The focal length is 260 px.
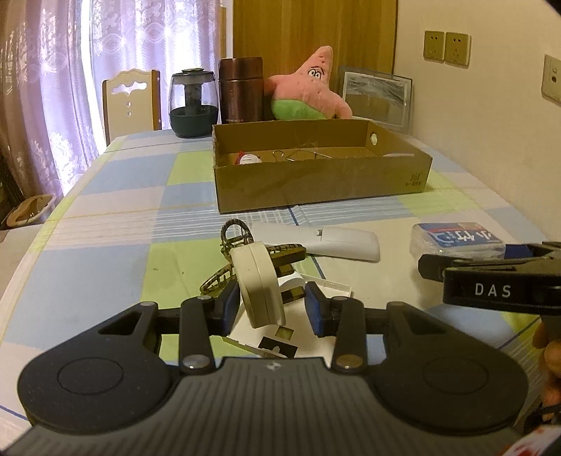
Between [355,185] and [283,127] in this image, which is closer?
[355,185]

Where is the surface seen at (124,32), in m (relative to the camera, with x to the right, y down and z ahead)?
(-0.836, -1.070, 0.992)

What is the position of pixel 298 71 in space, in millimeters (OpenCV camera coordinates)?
(64, -395, 598)

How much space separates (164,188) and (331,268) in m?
0.28

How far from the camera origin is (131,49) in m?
1.06

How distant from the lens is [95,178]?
0.41 meters

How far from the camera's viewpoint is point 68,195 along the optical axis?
1.190ft

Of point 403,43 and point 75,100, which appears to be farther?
point 75,100

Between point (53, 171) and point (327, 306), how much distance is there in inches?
77.33

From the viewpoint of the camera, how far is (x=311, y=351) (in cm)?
18.0

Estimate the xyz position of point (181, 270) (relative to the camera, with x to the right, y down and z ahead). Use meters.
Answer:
(-0.092, 0.048, 0.247)

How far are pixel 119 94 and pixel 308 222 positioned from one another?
1.28 metres

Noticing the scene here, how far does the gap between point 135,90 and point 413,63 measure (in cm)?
118.3

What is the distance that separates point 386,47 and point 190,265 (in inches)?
32.37

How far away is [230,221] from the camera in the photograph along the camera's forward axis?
25.2 cm

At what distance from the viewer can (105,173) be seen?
428 millimetres

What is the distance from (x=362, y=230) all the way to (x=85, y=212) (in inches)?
15.20

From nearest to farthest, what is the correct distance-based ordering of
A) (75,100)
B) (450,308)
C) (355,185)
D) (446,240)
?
(446,240)
(450,308)
(355,185)
(75,100)

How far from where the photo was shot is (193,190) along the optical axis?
1.247 feet

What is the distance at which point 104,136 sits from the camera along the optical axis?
120.1cm

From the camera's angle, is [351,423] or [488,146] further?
[488,146]

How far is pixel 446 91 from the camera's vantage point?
1.623 ft

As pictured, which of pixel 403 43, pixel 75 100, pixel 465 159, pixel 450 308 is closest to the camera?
pixel 450 308
